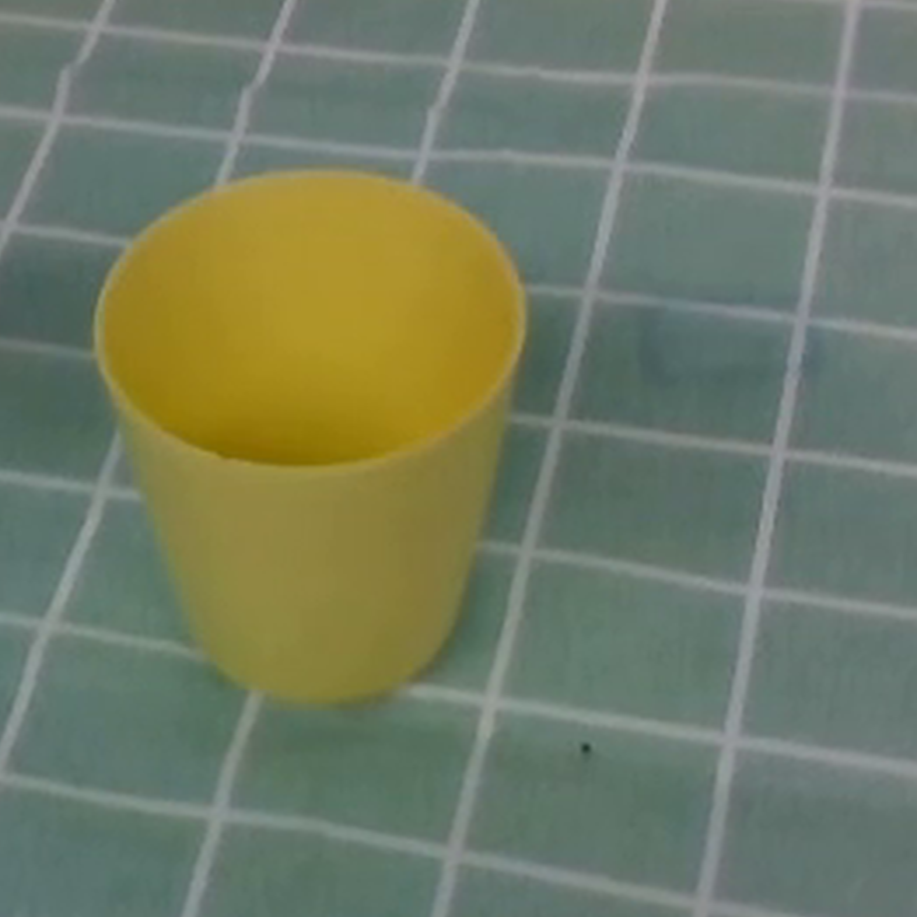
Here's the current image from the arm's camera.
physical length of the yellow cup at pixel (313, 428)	10 centimeters
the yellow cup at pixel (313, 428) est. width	7 centimeters
